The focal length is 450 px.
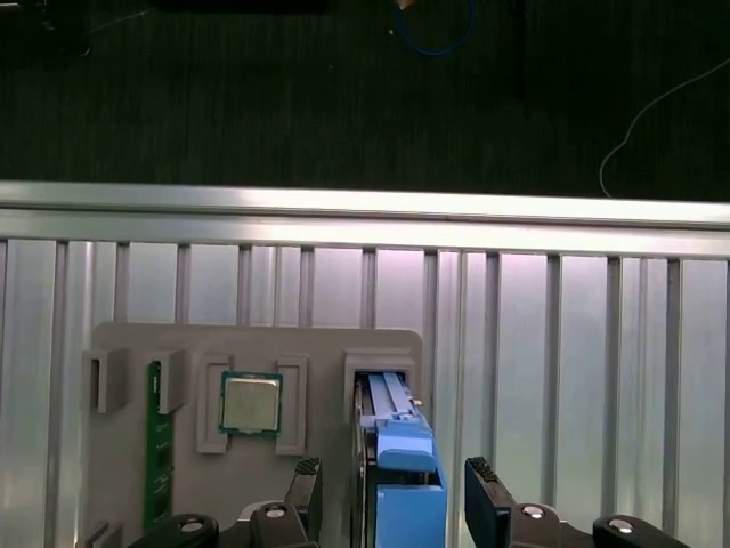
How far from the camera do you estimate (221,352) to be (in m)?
0.28

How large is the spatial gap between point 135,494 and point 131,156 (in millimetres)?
1023

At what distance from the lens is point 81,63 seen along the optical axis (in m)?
1.10

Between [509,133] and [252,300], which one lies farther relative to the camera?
[509,133]

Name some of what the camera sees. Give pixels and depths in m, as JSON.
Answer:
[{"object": "disk", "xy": [398, 452], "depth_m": 0.128}, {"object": "square metal-topped processor chip", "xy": [251, 402], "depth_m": 0.266}, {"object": "pale grey moulded holder", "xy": [331, 344], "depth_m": 0.280}, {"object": "ribbed aluminium table", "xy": [569, 331], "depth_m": 0.291}, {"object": "green memory stick", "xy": [160, 445], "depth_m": 0.263}]

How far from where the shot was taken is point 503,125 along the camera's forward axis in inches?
43.69

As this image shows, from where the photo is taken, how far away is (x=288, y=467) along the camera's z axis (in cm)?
27.8

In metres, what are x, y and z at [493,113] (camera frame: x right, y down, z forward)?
(0.316, -0.408, 1.110)

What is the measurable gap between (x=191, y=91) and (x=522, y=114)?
0.82 metres

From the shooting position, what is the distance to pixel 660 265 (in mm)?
292

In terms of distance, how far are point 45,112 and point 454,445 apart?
128.5cm

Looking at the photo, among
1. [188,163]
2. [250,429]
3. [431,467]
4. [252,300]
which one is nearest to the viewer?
[431,467]

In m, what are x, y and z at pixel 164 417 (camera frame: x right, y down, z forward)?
(-0.119, 0.082, 0.266)

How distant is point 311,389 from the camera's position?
27.8cm

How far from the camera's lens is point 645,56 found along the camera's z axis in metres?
1.13

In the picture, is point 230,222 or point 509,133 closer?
point 230,222

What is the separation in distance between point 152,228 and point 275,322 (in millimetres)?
99

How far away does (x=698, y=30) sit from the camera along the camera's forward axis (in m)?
1.13
